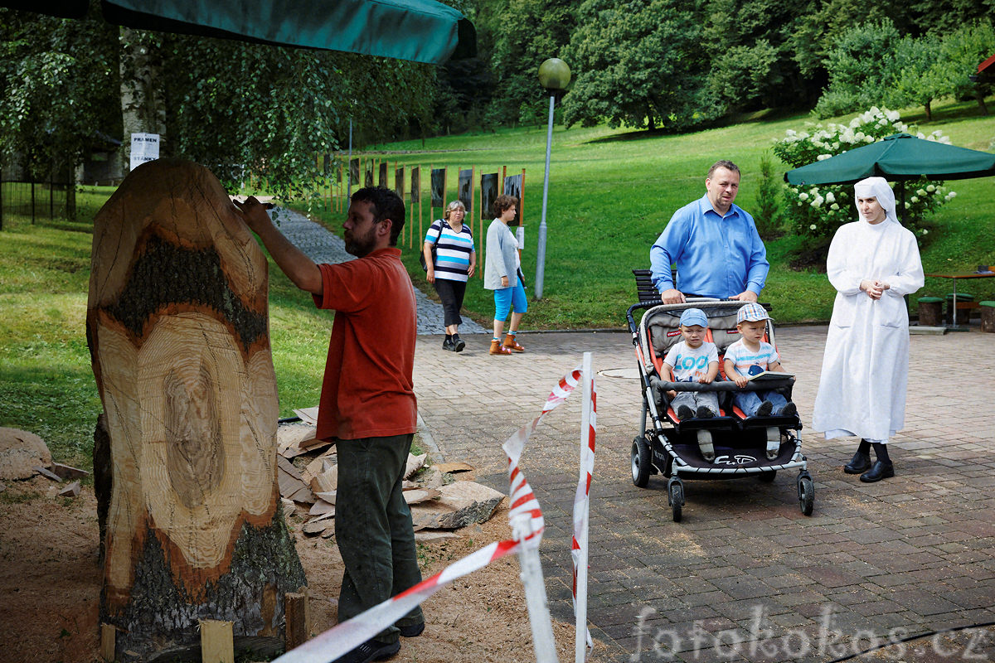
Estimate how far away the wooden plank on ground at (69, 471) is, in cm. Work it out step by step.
Edges: (51, 465), (88, 476)
Physical size ≈ 25.9 cm
Size in the image = √((88 − 51)² + (476 − 465)²) = 39 px
Focal length ≈ 920 px
Depth = focal length × physical size ÷ size in the image = 920 × 25.9 ÷ 39 = 611.0 cm
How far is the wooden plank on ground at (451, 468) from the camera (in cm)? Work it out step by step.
Edges: (434, 467), (474, 467)
Physical size ≈ 28.6 cm
Size in the image = 474 − 434 = 40 px
Depth = focal length × physical size ÷ size in the image = 920 × 28.6 ÷ 40 = 657.8 cm
